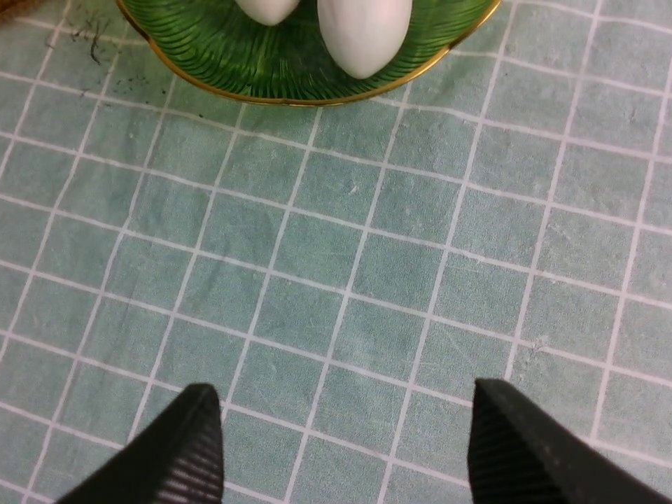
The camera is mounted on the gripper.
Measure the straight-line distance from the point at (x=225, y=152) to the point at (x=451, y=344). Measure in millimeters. 181 millimeters
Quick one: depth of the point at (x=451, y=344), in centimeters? 36 centimeters
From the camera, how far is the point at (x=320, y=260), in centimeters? 38 centimeters
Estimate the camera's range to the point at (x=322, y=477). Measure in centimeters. 35 centimeters
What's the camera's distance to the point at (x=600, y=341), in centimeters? 35 centimeters
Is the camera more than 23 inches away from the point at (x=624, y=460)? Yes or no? no
